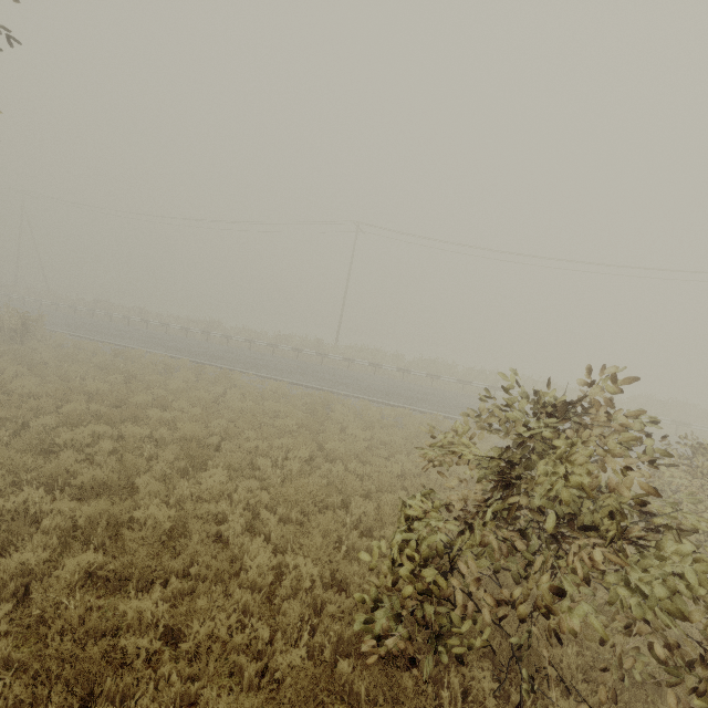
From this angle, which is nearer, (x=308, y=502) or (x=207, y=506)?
(x=207, y=506)

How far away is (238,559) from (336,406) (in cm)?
841

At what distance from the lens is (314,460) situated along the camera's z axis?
31.5 ft

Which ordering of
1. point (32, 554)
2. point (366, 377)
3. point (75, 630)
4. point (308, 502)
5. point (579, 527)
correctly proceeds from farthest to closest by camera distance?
point (366, 377), point (308, 502), point (32, 554), point (75, 630), point (579, 527)

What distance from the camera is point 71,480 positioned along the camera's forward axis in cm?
629

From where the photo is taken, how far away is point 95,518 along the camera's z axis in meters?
5.64

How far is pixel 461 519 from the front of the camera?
475 cm

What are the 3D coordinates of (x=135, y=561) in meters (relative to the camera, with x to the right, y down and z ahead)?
(-2.94, 2.79, 4.76)

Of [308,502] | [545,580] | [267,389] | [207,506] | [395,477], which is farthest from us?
[267,389]

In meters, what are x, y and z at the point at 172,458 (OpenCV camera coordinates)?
(-3.96, 2.27, 7.70)

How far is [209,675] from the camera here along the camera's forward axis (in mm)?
3869

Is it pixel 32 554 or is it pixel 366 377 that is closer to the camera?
pixel 32 554

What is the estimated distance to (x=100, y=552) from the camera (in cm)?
495

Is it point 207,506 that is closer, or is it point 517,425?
point 517,425

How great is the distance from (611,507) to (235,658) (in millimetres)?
4218

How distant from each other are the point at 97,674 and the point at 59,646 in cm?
49

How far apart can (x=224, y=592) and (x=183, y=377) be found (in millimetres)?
11587

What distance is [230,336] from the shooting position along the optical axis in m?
27.8

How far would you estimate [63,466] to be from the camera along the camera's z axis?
670cm

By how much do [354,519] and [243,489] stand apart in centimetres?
243
